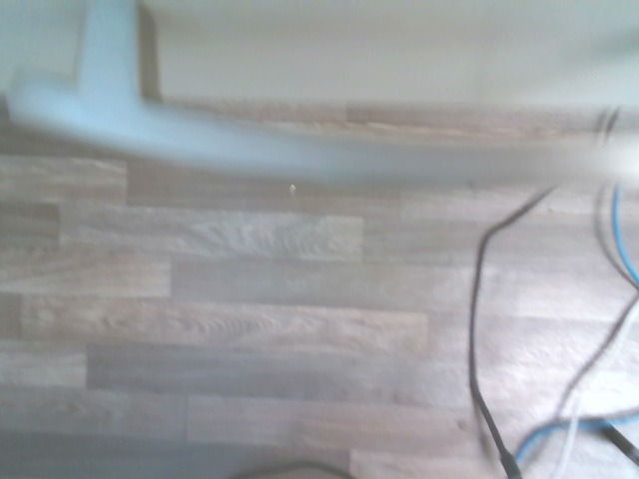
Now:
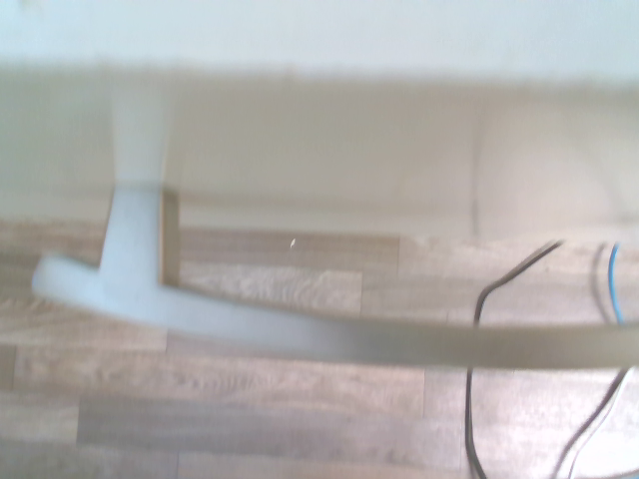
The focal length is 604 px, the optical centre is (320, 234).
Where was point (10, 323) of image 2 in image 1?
[14, 272]
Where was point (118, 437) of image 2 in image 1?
[126, 382]
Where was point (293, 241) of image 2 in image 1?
[291, 187]
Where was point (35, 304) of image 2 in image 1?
[38, 254]
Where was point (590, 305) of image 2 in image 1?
[594, 246]
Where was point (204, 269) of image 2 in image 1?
[206, 216]
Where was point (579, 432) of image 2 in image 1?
[583, 371]
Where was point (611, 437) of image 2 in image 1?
[614, 375]
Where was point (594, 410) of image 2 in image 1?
[597, 350]
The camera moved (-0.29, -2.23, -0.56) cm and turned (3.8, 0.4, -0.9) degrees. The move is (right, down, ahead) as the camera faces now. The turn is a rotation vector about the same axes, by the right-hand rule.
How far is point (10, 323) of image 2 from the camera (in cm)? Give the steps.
Same point in image 1: (14, 272)
Lens distortion: small
Without the rotation = (14, 272) rotated by (-3.8, -0.4, 0.9) degrees = (6, 308)
Shift in y = 308 − 323 = -15 px
Pixels from centre = 308 − 234 = 74 px
Depth = (focal length × move down − pixels from centre × move ahead) ÷ shift = (604 × (-2.23) − 74 × (-0.56)) ÷ (-15) = (-1346.92 − (-41.44)) ÷ (-15) = -1305.48 ÷ (-15) = 87.0 cm
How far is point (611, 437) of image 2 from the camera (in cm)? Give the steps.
Same point in image 1: (614, 375)
Lens distortion: small
Without the rotation = (614, 375) rotated by (-3.8, -0.4, 0.9) degrees = (611, 422)
Shift in y = 422 − 437 = -15 px
Pixels from centre = 422 − 234 = 188 px
Depth = (focal length × move down − pixels from centre × move ahead) ÷ shift = (604 × (-2.23) − 188 × (-0.56)) ÷ (-15) = (-1346.92 − (-105.28)) ÷ (-15) = -1241.64 ÷ (-15) = 82.8 cm
